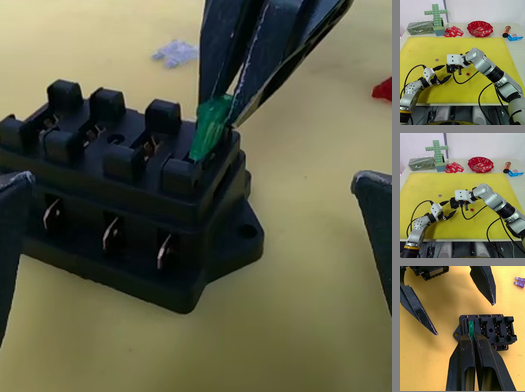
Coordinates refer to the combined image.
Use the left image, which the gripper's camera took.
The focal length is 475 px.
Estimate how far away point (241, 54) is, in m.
0.118
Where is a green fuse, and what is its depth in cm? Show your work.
Pixel: (211, 128)
Endpoints: (200, 161), (216, 98)
Apparent size = √((216 − 200)² + (161 − 98)²) = 65 px
Physical size ≈ 1.6 cm
Distance = focal length × physical size ÷ apparent size = 475 × 1.6 ÷ 65 = 11.7 cm
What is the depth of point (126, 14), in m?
0.286
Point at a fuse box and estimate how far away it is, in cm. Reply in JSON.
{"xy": [126, 193], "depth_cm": 11.9}
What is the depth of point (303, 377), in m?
0.098
